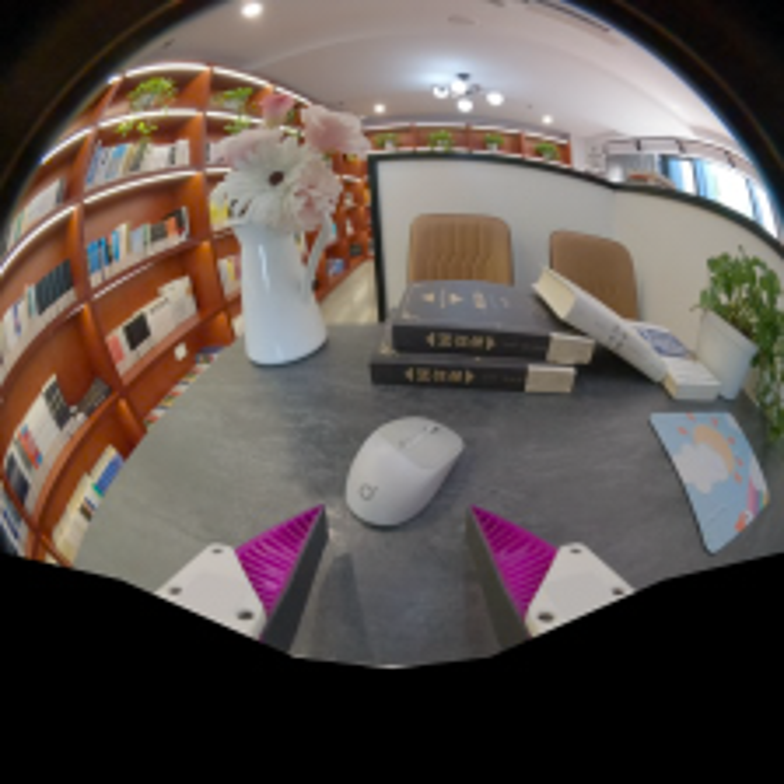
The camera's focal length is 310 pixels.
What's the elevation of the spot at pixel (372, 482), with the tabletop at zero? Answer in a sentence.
It's 0.029 m up.
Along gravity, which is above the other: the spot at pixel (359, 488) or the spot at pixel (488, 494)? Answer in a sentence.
It's the spot at pixel (359, 488).
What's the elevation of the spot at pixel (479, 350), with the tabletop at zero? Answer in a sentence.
It's 0.039 m up.
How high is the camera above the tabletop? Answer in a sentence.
The camera is at 0.199 m.
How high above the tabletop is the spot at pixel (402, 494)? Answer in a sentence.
Its height is 0.025 m.
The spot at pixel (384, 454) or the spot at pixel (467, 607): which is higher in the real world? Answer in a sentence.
It's the spot at pixel (384, 454).
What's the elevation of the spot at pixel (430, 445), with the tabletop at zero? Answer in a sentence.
It's 0.033 m up.
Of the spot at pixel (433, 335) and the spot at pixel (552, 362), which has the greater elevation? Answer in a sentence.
The spot at pixel (433, 335) is higher.
